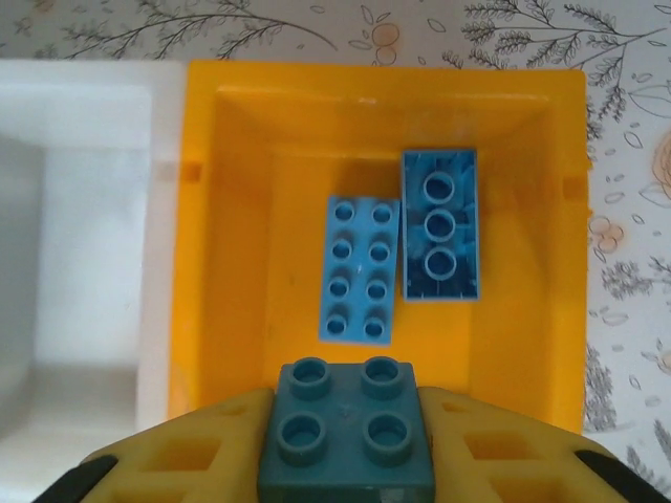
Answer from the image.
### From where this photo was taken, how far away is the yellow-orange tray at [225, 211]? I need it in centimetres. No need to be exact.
It's about 14 cm away.

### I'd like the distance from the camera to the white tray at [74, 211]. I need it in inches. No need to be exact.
Depth: 8 in.

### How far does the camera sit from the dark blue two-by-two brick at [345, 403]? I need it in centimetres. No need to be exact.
Estimated at 8 cm.

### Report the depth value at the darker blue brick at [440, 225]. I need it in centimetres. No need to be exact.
It's 18 cm away.

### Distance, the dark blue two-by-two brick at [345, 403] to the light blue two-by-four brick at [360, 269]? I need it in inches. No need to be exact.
They're about 4 in apart.

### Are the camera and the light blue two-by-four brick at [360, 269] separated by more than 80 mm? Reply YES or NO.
YES

